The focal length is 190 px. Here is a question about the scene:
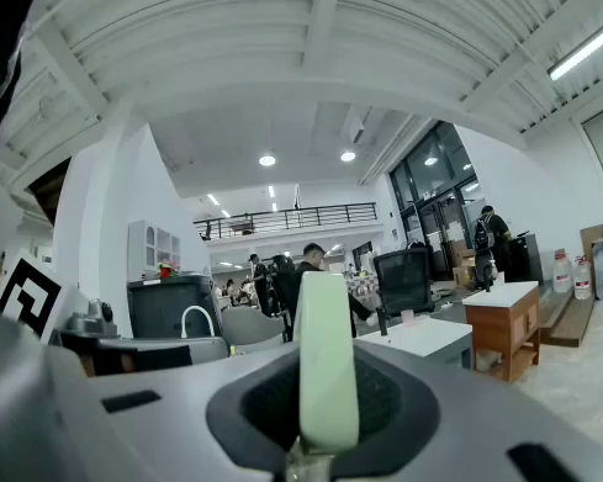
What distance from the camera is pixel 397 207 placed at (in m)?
6.191

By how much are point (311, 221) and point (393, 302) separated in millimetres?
5794

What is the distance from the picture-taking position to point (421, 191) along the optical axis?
5097 mm

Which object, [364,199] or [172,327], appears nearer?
[172,327]

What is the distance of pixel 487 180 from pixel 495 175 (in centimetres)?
20.1

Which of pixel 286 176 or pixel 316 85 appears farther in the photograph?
pixel 286 176

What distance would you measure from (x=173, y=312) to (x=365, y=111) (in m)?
6.076

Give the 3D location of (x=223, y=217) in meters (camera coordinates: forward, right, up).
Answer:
(7.220, -3.072, 0.925)

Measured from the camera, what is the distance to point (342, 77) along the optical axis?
126.6 cm

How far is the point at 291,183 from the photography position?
295.04 inches

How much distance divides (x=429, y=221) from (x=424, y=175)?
1446 millimetres

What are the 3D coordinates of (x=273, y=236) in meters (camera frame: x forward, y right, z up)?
(6.661, -1.011, 0.176)

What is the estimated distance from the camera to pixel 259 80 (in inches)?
46.62

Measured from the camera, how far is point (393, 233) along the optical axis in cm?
631.3

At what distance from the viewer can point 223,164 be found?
21.078 ft

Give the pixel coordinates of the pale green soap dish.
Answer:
(328, 351)

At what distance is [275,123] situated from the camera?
5156mm

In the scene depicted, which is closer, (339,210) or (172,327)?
(172,327)
